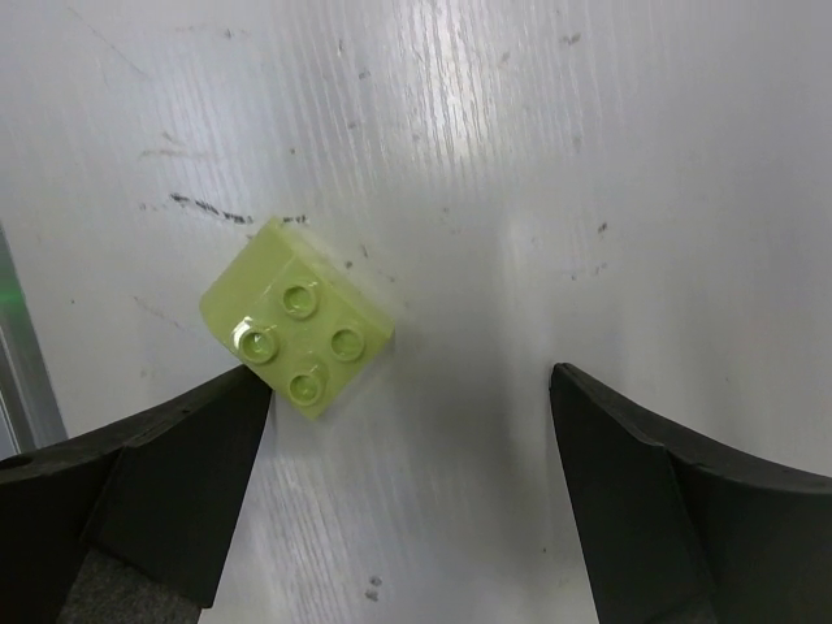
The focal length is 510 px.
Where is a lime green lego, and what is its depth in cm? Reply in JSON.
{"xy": [281, 308], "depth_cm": 12.6}
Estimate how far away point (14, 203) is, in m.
0.15
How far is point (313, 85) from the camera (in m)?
0.14
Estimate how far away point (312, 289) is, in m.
0.12
